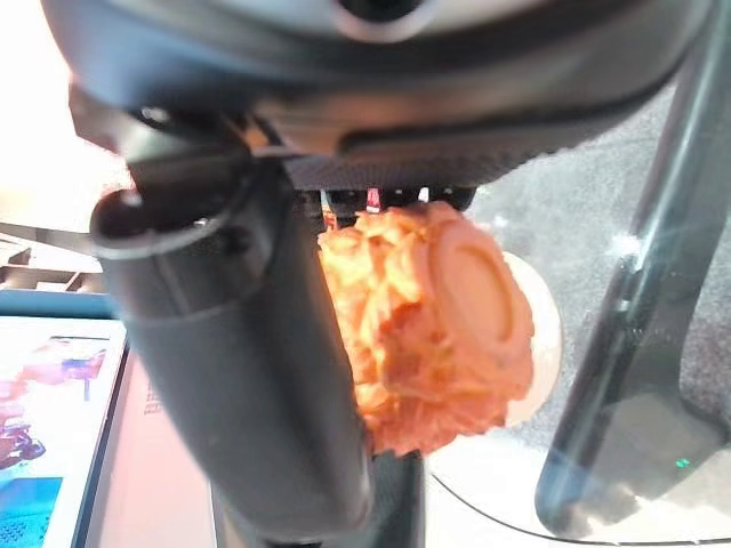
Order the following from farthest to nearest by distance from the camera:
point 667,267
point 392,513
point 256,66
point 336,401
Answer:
point 667,267
point 392,513
point 336,401
point 256,66

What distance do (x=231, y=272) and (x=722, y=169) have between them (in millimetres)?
306

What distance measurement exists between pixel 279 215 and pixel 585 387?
299 millimetres

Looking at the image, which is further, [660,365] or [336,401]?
[660,365]

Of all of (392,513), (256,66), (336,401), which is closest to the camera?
(256,66)

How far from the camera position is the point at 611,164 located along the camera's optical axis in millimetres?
275

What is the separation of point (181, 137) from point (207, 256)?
16 millimetres

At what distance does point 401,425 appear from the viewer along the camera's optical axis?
0.295ft

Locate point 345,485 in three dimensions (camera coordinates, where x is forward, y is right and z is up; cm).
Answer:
(6.8, -0.4, -3.9)

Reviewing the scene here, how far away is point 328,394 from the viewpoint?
61mm

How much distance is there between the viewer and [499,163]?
65 mm

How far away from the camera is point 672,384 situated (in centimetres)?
23.2

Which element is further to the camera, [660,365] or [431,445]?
[660,365]

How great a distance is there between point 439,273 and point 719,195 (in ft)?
0.790

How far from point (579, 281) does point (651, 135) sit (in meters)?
0.115

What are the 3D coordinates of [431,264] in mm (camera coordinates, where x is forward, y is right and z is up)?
(100, 19, 6)

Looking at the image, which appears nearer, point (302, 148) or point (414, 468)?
point (302, 148)

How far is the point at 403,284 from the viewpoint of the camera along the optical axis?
9.5 centimetres

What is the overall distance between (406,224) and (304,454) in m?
0.067

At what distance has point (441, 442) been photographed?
0.092 meters

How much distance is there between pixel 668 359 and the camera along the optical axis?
234 millimetres

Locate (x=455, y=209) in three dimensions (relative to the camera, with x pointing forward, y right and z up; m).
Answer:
(0.109, 0.029, 0.024)

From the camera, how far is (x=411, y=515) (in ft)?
0.294
